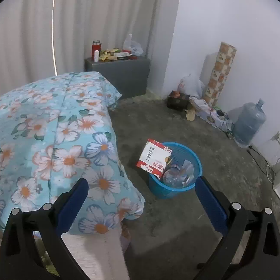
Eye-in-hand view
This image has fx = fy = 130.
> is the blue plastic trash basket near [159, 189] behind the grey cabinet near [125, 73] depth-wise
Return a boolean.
false
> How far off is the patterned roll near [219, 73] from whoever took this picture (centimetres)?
The camera is 97 centimetres from the patterned roll near [219, 73].
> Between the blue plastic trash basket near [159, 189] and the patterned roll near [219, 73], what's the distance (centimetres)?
They're about 116 centimetres apart.
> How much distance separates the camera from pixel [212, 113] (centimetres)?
Somewhere near 110 centimetres.
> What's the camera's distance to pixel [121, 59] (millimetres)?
981 millimetres.
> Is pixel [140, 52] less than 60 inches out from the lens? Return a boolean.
true
